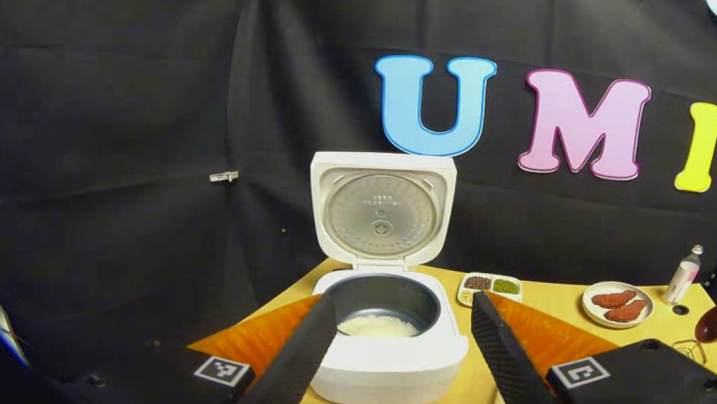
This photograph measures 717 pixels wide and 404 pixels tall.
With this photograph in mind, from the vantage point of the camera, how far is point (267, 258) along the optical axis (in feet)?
3.663

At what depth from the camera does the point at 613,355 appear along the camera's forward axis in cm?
6.3

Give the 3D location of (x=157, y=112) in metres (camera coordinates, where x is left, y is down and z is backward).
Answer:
(0.581, -0.252, -0.734)

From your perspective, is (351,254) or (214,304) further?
(214,304)

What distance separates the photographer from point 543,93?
0.642 m

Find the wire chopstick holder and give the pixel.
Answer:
[688, 352]

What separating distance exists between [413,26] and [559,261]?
849mm

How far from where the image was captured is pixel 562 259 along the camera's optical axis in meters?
0.745

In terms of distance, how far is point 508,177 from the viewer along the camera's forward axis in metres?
0.748

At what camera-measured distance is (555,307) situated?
627mm

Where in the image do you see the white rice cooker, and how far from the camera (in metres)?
(388, 371), 0.329 metres

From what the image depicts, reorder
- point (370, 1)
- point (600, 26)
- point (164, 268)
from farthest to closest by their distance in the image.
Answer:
point (164, 268) → point (370, 1) → point (600, 26)

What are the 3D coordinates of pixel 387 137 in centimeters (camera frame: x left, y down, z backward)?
(-7.7, -19.9, -84.6)

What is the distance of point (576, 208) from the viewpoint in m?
0.690

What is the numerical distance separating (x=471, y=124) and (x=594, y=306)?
0.626 meters

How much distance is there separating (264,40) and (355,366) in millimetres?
1024

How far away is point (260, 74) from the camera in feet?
3.007

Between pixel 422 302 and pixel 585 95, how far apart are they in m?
0.667

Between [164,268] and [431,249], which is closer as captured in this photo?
[431,249]
